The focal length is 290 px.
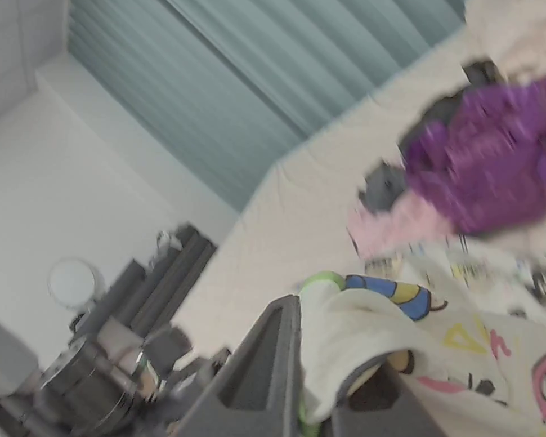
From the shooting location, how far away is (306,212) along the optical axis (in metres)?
1.045

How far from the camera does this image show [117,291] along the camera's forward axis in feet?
8.431

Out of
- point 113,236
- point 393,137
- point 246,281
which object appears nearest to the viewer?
point 393,137

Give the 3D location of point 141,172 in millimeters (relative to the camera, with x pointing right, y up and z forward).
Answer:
(-1388, 435, 2918)

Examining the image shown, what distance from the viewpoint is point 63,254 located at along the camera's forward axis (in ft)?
8.856

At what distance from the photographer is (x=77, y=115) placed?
2.655 metres

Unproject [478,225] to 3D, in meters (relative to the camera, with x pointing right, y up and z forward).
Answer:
(0.285, -0.022, 0.356)

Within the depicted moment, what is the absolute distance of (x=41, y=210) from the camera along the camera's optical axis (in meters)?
2.652

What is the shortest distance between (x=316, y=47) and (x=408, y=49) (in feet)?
1.788

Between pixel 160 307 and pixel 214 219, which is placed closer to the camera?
pixel 160 307

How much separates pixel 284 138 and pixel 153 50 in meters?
1.345

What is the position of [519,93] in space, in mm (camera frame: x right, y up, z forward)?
(398, 180, 339)

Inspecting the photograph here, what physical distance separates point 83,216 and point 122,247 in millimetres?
534

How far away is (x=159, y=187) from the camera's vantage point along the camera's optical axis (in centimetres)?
299.0

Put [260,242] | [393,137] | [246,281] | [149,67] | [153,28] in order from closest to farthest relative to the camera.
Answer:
[393,137], [246,281], [260,242], [153,28], [149,67]

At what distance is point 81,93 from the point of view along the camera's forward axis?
2696mm

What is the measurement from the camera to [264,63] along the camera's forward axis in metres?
1.744

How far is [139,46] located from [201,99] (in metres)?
0.748

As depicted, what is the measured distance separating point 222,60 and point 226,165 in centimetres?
110.3

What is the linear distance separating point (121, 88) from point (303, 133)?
80.99 inches

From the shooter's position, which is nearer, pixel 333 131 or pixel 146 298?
pixel 333 131

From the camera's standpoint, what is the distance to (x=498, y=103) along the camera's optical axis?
367 mm

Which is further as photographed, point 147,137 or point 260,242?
point 147,137
